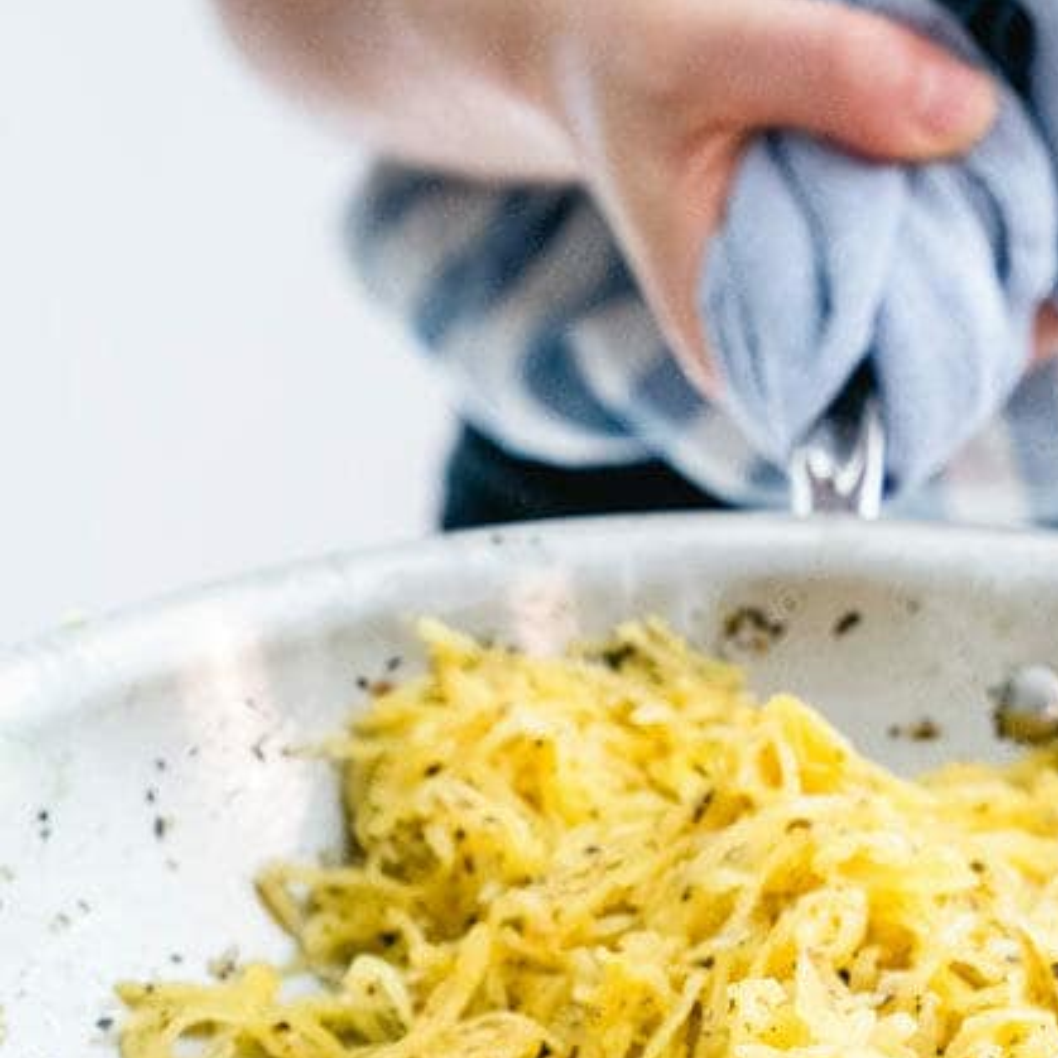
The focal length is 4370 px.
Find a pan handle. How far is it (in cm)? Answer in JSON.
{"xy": [844, 455], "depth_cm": 92.0}
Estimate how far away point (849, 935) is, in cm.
84.9
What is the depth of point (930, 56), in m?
0.89
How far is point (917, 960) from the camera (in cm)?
85.2
